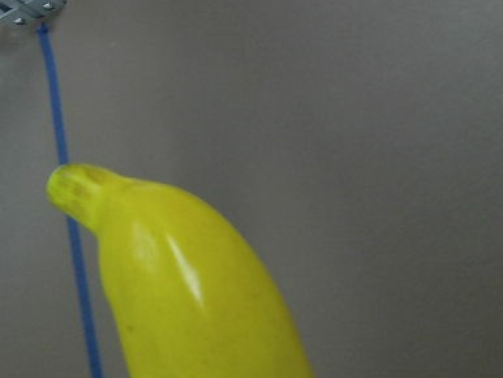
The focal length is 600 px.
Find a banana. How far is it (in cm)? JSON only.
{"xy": [220, 373], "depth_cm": 12.2}
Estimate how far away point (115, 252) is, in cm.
14.8
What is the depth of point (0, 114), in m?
0.54
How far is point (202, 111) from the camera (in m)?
0.44
